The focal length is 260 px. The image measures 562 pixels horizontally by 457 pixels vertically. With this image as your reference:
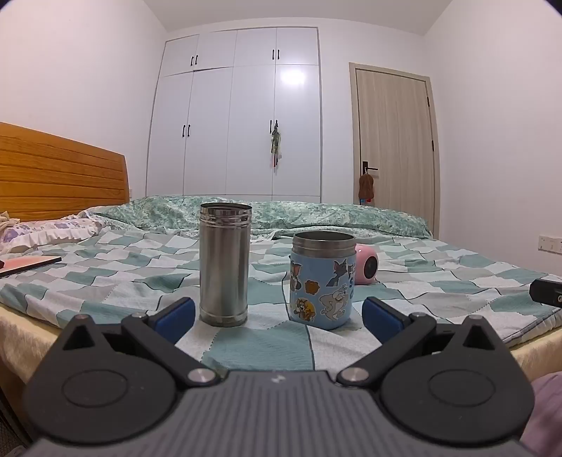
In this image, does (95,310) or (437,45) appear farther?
(437,45)

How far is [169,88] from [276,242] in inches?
93.45

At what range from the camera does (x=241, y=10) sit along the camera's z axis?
6.719 feet

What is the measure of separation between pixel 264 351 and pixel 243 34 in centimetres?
304.8

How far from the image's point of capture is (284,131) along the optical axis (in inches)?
91.19

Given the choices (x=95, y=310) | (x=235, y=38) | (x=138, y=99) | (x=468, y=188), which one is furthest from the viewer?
(x=235, y=38)

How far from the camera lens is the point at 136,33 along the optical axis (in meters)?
1.679

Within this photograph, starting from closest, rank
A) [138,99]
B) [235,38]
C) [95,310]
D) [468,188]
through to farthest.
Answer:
[95,310] → [468,188] → [138,99] → [235,38]

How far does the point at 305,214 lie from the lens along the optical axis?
3.928ft

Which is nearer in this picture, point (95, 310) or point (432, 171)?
point (95, 310)

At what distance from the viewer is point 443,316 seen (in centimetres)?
30.2

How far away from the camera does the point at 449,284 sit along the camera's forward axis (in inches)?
17.81

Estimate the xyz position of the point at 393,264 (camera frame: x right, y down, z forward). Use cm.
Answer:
(29.0, 7.7, 62.8)

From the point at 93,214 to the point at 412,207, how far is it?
2.580 m

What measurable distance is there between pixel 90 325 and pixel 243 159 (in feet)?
7.927

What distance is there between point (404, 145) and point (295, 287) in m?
2.485

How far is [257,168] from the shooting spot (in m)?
2.361

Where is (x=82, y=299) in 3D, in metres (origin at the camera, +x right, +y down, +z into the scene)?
(-0.286, 0.093, 0.291)

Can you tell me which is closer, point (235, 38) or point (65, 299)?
point (65, 299)

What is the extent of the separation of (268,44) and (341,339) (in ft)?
9.483

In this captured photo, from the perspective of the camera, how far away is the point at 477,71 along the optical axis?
55.28 inches

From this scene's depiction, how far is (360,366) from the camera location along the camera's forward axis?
0.210 ft

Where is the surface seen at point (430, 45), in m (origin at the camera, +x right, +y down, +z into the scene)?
(1.697, -2.138, 2.023)
